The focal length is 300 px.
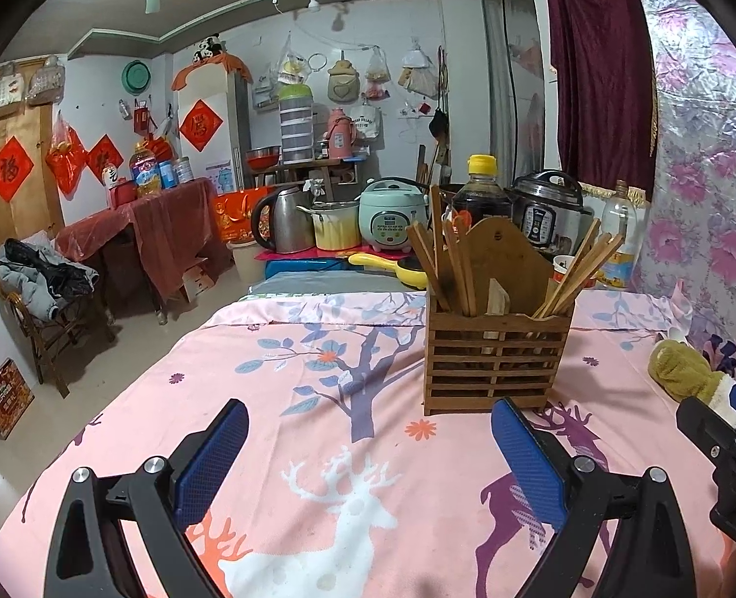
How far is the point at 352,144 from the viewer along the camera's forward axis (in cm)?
202.1

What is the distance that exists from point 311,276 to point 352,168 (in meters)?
1.479

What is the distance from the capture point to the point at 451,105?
5.941 feet

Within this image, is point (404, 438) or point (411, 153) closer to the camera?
point (404, 438)

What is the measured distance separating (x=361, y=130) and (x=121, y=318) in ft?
7.367

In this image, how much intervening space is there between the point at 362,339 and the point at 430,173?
2092 mm

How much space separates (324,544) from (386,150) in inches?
96.21

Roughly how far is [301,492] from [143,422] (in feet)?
0.747

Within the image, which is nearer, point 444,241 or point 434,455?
point 444,241

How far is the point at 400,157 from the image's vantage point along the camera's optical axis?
2.206m

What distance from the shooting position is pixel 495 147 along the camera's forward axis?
189.3 centimetres

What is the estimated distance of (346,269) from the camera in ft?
2.787

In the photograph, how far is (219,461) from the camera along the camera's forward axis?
3.12 inches

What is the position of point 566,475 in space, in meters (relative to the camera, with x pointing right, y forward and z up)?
(0.053, 0.058, -0.046)

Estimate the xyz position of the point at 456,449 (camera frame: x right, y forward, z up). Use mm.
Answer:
(84, 252, -141)

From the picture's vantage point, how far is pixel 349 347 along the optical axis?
0.429 meters

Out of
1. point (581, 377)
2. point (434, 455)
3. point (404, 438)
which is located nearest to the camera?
point (434, 455)

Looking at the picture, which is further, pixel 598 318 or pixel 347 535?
pixel 598 318

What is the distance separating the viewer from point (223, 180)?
2.054 m

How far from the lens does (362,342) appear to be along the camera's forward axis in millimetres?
441

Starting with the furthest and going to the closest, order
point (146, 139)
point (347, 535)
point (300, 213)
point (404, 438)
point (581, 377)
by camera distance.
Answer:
point (146, 139)
point (300, 213)
point (581, 377)
point (404, 438)
point (347, 535)

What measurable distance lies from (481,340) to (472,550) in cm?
18.5

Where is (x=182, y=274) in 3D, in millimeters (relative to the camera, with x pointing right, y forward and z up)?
(-1146, 1621, 167)
